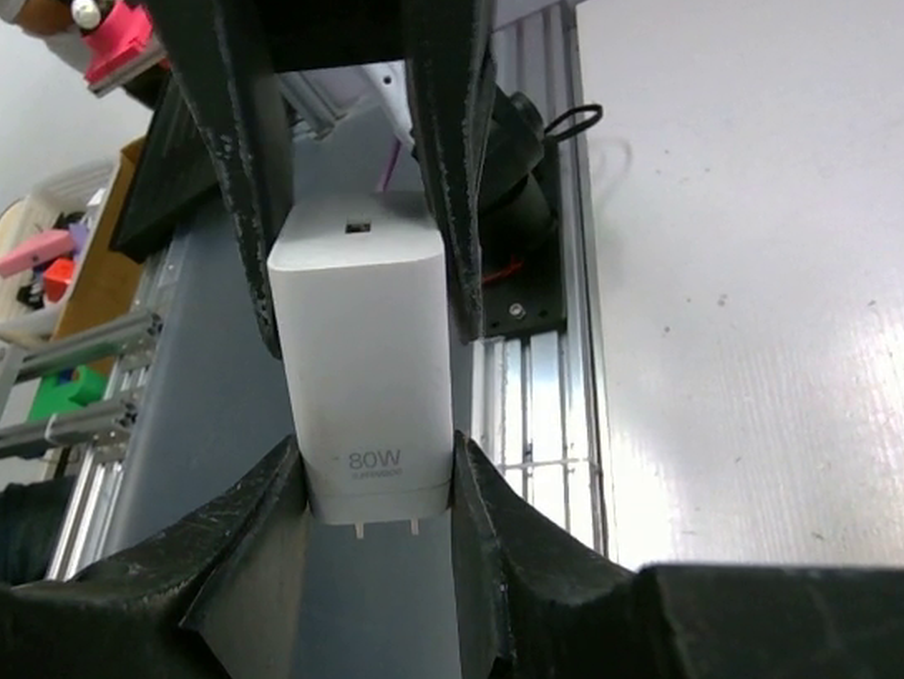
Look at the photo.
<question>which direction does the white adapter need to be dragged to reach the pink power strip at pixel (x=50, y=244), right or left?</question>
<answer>left</answer>
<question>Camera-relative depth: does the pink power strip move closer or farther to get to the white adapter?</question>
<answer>closer</answer>
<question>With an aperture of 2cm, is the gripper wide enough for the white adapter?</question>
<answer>No.</answer>
